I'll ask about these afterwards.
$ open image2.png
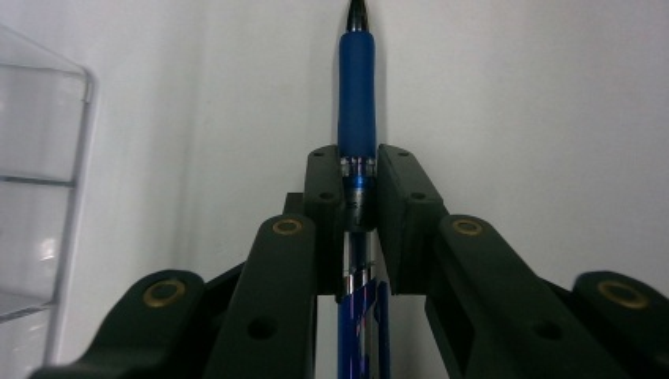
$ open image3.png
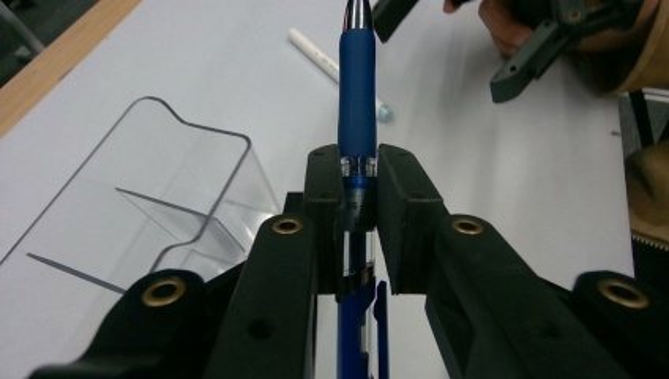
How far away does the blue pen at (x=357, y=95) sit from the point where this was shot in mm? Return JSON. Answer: {"value_mm": 97}
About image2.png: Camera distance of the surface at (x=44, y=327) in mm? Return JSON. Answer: {"value_mm": 116}
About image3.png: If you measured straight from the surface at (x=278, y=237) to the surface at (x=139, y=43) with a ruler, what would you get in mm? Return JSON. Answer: {"value_mm": 396}
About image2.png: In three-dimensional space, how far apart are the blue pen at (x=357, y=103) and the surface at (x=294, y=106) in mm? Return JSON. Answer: {"value_mm": 29}
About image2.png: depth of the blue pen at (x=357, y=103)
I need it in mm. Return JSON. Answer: {"value_mm": 97}
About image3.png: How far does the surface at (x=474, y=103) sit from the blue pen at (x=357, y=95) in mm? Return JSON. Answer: {"value_mm": 215}
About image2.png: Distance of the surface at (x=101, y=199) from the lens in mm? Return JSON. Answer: {"value_mm": 122}
